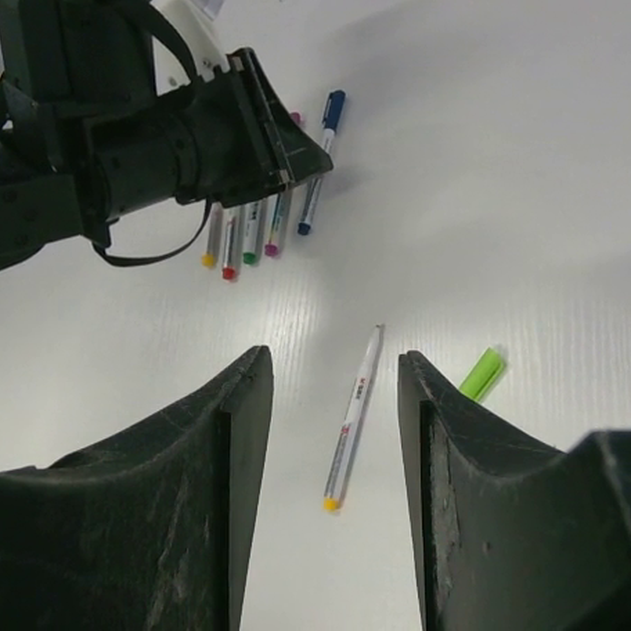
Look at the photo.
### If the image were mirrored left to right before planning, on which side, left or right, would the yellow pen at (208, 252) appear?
right

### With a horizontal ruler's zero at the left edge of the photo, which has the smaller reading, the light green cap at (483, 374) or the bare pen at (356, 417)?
the bare pen

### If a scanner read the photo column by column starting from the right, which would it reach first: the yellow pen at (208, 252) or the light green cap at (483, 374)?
the light green cap

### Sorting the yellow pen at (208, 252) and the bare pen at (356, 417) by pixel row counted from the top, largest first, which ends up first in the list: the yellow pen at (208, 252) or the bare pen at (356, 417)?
the bare pen

